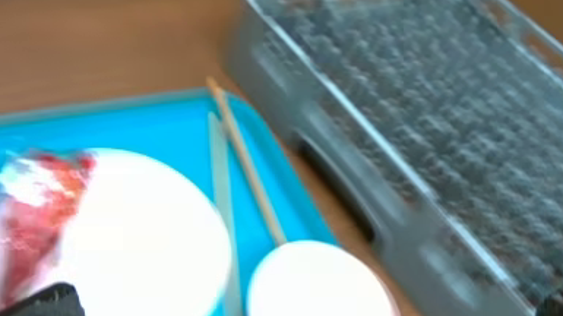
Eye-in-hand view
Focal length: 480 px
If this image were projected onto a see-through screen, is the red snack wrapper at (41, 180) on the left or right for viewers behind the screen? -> Right
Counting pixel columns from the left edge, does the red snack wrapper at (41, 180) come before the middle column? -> Yes
